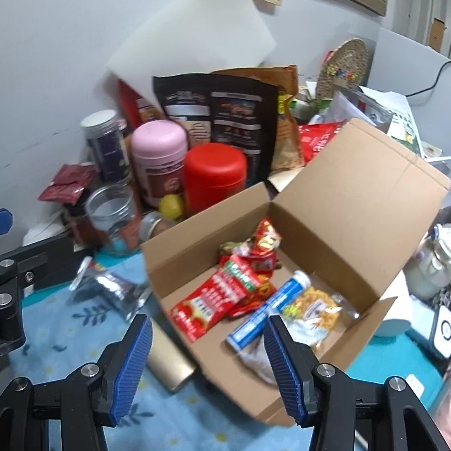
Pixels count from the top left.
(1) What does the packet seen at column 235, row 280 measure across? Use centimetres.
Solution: 5.3 cm
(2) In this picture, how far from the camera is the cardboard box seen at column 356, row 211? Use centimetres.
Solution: 33.2 cm
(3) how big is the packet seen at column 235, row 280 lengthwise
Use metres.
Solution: 0.133 m
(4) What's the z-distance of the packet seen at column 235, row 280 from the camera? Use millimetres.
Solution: 348 mm
